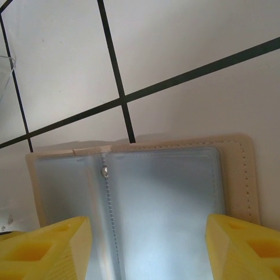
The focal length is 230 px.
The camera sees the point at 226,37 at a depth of 9.1 cm.
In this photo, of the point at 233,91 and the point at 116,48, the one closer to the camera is the point at 233,91.
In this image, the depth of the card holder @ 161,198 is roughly 11.1 cm.
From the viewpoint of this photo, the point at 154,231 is 11.5 cm away.
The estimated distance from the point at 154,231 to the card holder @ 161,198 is 1.8 cm.
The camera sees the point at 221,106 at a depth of 9.6 cm.
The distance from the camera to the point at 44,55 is 15.7 cm.
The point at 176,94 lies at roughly 10.7 cm from the camera.
